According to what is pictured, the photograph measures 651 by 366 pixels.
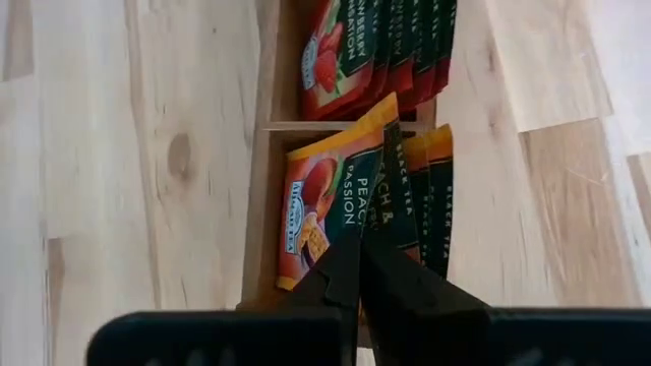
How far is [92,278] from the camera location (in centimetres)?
21.8

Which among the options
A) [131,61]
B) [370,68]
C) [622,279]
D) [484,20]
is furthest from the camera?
[131,61]

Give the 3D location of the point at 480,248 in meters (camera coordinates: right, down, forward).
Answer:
(0.076, 0.033, 0.167)

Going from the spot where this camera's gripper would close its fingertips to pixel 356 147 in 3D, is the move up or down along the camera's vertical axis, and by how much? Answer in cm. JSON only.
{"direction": "up", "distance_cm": 3.1}

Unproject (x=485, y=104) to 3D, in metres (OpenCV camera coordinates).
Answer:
(0.081, -0.042, 0.173)

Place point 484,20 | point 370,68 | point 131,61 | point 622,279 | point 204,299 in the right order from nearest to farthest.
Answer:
point 370,68 < point 622,279 < point 484,20 < point 204,299 < point 131,61

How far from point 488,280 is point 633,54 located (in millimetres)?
132

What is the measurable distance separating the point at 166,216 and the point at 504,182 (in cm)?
19.9

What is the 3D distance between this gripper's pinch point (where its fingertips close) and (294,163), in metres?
0.043

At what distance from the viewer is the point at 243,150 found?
202 mm

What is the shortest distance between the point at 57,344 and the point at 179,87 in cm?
19.0

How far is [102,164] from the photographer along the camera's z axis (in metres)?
0.225

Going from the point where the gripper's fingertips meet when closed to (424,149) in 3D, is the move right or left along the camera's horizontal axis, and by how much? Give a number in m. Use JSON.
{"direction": "right", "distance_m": 0.021}

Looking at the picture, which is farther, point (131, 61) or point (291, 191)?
point (131, 61)

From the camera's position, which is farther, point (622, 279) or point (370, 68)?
point (622, 279)

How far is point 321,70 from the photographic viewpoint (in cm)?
13.0

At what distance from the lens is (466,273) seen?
0.168 metres

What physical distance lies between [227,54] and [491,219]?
0.185 meters

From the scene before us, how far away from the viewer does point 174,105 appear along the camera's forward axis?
0.216 m

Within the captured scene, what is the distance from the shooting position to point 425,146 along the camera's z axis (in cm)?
11.1

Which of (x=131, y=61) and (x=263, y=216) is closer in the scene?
(x=263, y=216)

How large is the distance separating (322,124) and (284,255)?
5.3cm

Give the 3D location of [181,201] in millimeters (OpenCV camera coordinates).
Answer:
(-96, 12, 208)

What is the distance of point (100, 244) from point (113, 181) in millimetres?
43

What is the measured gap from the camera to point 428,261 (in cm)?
10.8

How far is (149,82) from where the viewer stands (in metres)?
0.223

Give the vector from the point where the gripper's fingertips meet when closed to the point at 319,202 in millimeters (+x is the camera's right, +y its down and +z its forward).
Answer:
(-15, -11, 10)
